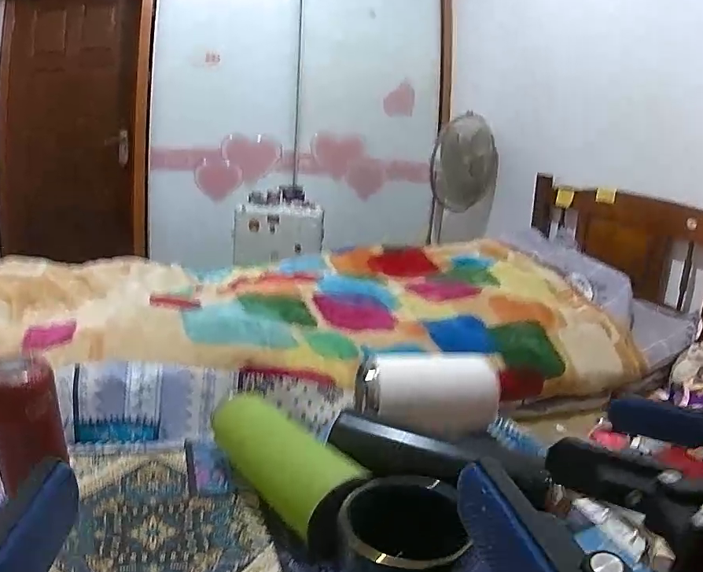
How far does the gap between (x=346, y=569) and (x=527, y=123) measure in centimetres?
201.7

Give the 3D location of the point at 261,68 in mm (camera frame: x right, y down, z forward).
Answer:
(-386, -1031, 2083)

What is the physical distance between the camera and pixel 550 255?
141.9cm

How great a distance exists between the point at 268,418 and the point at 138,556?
6.13 inches

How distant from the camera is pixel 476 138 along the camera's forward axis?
6.419ft

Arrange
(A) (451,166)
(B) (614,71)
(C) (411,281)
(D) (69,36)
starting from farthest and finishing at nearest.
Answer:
(D) (69,36) > (A) (451,166) > (B) (614,71) > (C) (411,281)

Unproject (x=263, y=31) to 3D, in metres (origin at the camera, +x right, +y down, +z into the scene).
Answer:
(-0.367, -1.212, 2.041)

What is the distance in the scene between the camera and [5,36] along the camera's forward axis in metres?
2.007

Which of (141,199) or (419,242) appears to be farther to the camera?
(419,242)

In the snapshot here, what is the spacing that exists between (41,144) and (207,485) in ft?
8.821

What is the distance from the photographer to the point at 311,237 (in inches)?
76.54

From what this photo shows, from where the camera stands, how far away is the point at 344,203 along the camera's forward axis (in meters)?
2.364

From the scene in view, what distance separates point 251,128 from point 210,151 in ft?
0.716

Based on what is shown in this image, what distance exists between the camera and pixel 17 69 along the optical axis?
6.881 ft

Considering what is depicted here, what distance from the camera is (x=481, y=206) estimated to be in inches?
87.74

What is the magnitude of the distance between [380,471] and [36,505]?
0.311 m

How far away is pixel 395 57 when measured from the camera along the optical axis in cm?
227.5

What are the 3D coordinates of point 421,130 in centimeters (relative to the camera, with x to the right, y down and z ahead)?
(37.8, -80.7, 241.5)

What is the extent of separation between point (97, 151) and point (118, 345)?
2.260 meters

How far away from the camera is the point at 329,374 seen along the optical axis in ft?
2.375

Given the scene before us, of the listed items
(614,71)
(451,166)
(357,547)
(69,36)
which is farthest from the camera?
(69,36)

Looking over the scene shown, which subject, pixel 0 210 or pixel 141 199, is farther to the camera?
pixel 0 210

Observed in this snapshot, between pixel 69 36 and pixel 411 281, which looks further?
pixel 69 36
